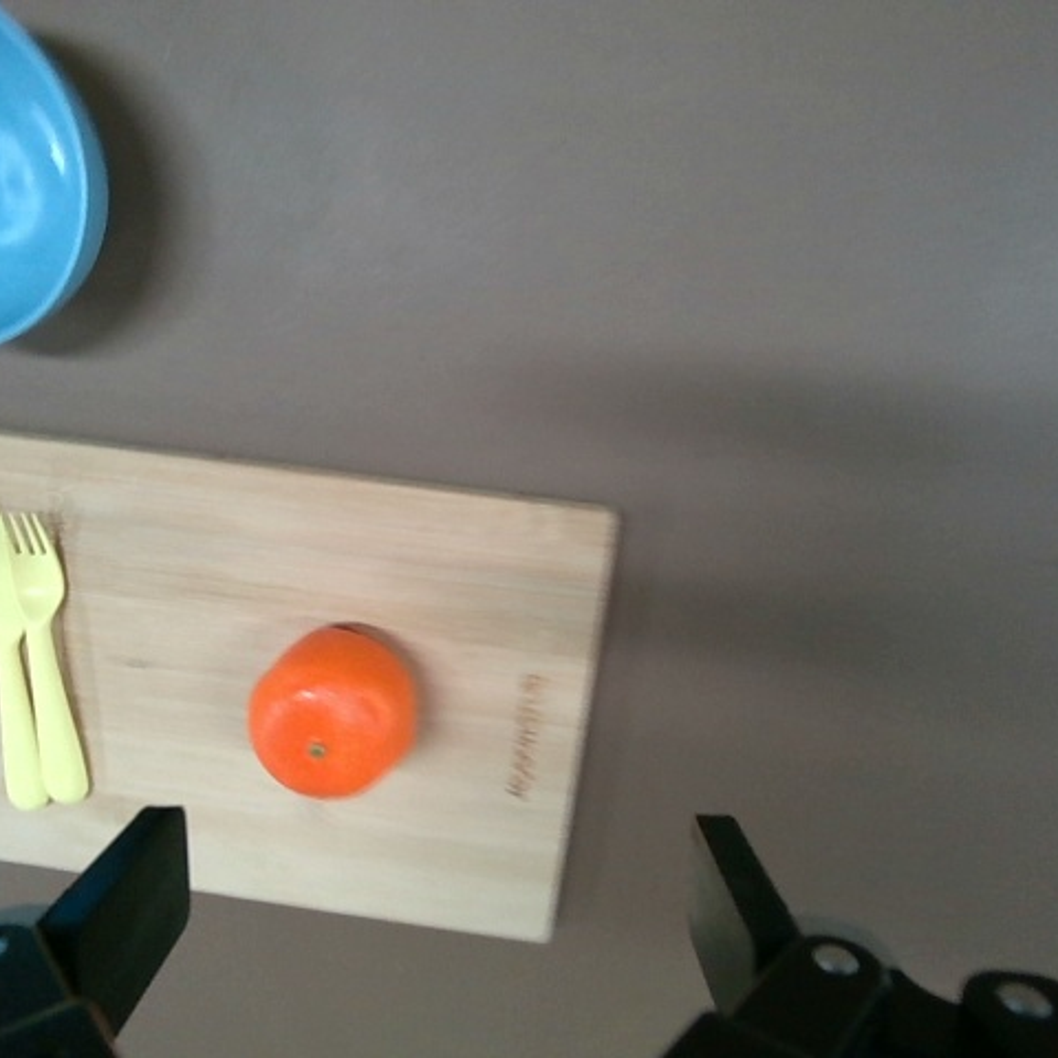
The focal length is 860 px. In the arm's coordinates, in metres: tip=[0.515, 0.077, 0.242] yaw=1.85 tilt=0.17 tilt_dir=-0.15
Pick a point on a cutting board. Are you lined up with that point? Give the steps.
Cutting board: pixel (206, 563)
Where the gripper would land: (508, 548)
Offset right in the picture ≈ -0.144 m
Offset up in the picture ≈ -0.008 m
Picture right, in the arm's axes = (cos(yaw), sin(yaw)) = (cos(1.85), sin(1.85)) = (-0.276, 0.961)
Picture up, in the arm's axes = (-sin(yaw), cos(yaw)) = (-0.961, -0.276)
Move = offset right · picture right + offset up · picture up = -0.144 · (-0.276, 0.961) + (-0.008) · (-0.961, -0.276) = (0.047, -0.136) m
Goal = tip + move = (0.515, 0.077) + (0.047, -0.136) = (0.562, -0.059) m
Distance to move = √(0.047² + (-0.136)²) = 0.144 m
Lined up (within 0.02 m)? 0.144 ≥ 0.02, so no
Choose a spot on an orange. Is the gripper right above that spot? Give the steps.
Orange: pixel (333, 710)
Where the gripper would land: (508, 548)
Offset right in the picture ≈ -0.072 m
Offset up in the picture ≈ -0.057 m
Picture right, in the arm's axes = (cos(yaw), sin(yaw)) = (cos(1.85), sin(1.85)) = (-0.276, 0.961)
Picture up, in the arm's axes = (-sin(yaw), cos(yaw)) = (-0.961, -0.276)
Move = offset right · picture right + offset up · picture up = -0.072 · (-0.276, 0.961) + (-0.057) · (-0.961, -0.276) = (0.075, -0.053) m
Goal = tip + move = (0.515, 0.077) + (0.075, -0.053) = (0.590, 0.024) m
Distance to move = √(0.075² + (-0.053)²) = 0.092 m
Lined up (within 0.02 m)? 0.092 ≥ 0.02, so no
